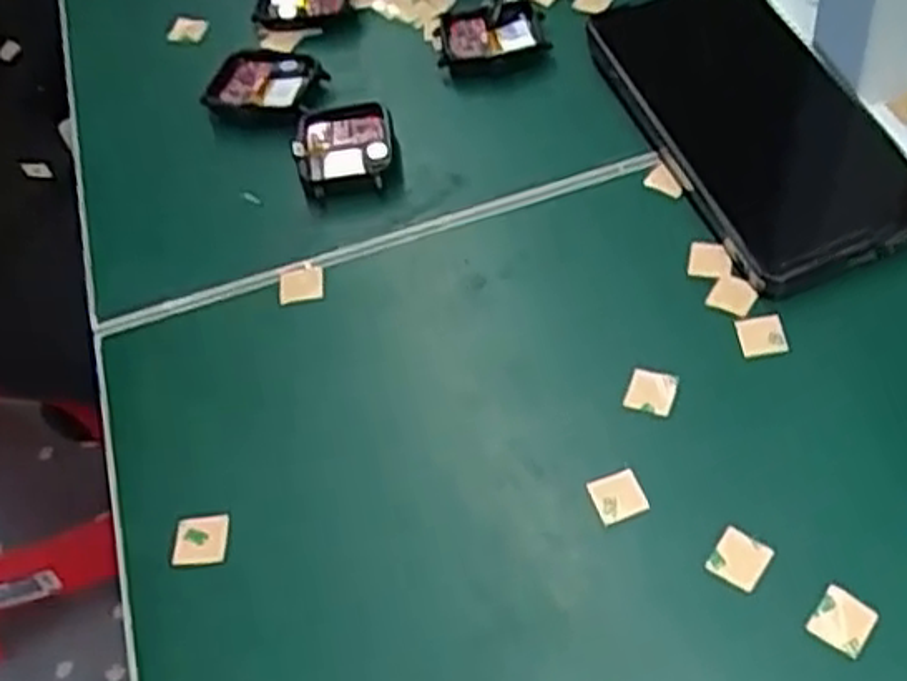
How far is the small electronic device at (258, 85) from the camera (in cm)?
43.2
